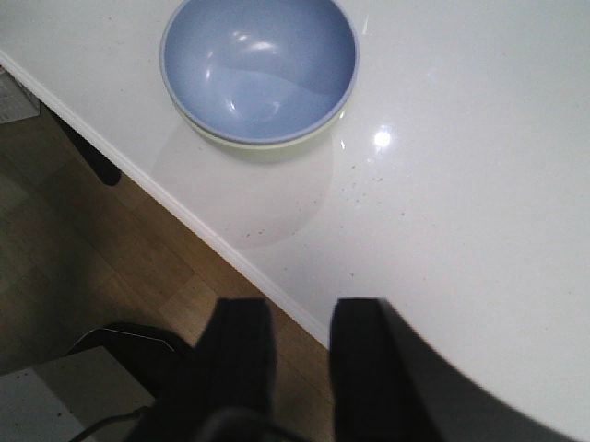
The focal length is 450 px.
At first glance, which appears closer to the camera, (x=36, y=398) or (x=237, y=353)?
(x=237, y=353)

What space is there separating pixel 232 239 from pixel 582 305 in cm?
25.1

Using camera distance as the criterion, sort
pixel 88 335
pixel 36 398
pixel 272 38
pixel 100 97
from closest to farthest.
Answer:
pixel 272 38
pixel 100 97
pixel 36 398
pixel 88 335

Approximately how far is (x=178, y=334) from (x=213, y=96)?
0.939m

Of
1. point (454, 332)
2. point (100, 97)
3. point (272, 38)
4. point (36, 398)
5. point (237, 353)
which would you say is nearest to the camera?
point (237, 353)

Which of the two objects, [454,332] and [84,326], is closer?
[454,332]

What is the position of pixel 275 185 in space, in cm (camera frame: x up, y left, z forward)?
(2.0, 1.3, 35.8)

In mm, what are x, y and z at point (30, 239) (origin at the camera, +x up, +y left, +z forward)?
(-83, 733, 1287)

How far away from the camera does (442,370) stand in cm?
8.3

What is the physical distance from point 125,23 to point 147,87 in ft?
0.267

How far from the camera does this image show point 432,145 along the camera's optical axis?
1.226 feet

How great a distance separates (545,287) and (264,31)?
282 mm

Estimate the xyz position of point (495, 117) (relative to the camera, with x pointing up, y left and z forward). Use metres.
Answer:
(0.078, -0.171, 0.385)

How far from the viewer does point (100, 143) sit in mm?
375

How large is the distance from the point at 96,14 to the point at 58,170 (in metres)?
1.083

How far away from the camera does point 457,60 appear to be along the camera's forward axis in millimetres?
411

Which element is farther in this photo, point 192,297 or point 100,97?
point 192,297

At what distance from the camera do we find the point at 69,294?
4.005ft

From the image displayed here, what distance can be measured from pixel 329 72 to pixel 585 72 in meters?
0.239

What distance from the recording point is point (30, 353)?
45.43 inches

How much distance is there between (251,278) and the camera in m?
0.329

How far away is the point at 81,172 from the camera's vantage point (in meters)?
1.377

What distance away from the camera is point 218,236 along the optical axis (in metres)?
0.341
